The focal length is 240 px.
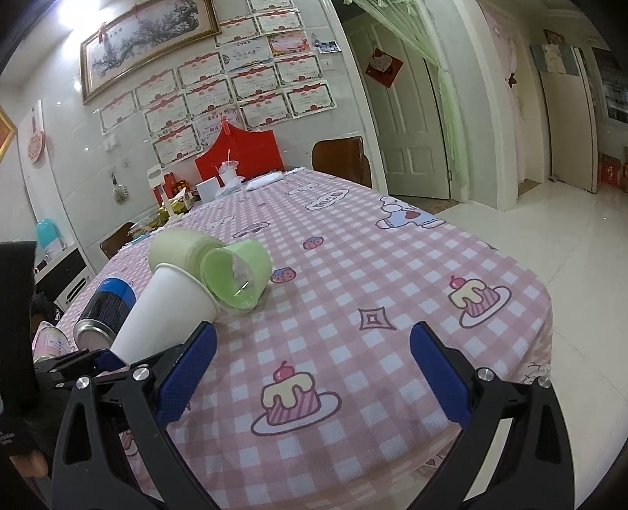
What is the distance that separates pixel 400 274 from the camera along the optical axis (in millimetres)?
200

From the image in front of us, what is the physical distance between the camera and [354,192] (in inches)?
16.86

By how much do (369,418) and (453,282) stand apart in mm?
123

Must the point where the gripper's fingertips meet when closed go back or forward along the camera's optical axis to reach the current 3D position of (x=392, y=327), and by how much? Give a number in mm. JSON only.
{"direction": "forward", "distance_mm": 24}

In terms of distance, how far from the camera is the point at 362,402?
0.114 metres

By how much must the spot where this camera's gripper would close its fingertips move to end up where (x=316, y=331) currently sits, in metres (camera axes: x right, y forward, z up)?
(0.002, 0.043, -0.018)

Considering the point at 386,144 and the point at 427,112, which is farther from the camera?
the point at 386,144

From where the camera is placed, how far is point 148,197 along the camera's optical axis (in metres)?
1.161

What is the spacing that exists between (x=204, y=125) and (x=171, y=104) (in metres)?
0.259

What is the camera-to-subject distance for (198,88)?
100.3cm

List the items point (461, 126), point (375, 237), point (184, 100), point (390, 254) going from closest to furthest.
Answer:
point (390, 254) < point (375, 237) < point (184, 100) < point (461, 126)

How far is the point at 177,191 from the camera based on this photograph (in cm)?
109.7

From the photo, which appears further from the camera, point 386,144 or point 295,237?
point 386,144

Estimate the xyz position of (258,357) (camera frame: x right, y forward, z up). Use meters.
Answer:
(-0.039, 0.162, -0.073)

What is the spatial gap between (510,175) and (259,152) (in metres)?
1.920

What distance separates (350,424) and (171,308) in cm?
14.3

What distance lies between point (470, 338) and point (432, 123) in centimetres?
218.3

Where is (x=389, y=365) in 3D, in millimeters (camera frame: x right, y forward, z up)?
(46, 129, -65)

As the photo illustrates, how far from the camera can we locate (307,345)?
163mm

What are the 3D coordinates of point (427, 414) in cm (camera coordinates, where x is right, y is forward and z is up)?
(5.9, 9.4, -8.1)

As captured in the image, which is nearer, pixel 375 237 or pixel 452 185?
pixel 375 237

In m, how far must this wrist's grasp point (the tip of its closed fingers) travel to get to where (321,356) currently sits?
0.037

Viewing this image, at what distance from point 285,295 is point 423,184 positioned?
2288 millimetres

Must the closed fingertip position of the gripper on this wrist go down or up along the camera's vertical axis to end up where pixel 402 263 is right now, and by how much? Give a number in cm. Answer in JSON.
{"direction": "up", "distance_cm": 3.1}

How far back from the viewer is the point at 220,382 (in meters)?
0.148

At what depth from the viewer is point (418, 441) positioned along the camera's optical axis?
0.273ft

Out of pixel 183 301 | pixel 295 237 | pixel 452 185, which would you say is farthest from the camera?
pixel 452 185
